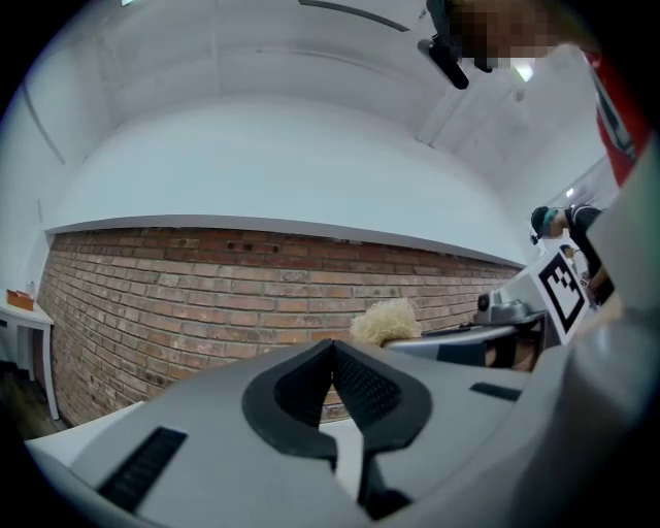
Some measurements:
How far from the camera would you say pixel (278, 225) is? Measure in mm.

582 millimeters.

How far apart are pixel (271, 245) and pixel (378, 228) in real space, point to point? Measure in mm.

467 millimeters.

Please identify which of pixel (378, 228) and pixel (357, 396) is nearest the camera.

Pixel (357, 396).

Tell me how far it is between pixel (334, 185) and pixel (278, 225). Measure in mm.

324 millimeters.

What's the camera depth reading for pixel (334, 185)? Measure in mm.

680 millimeters.

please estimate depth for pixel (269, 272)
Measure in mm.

606 millimeters.

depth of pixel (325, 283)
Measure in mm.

644 millimeters.

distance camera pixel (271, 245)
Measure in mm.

649 millimeters.

